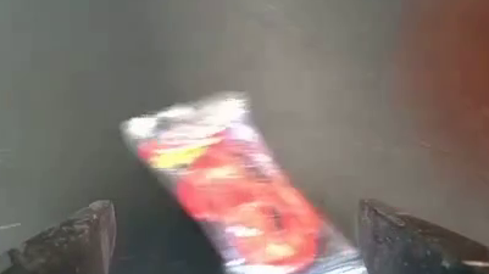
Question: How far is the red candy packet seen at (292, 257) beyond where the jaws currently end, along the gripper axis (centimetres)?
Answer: 1.3 cm

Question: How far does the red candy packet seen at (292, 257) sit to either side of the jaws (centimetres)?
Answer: right: 1.8 cm

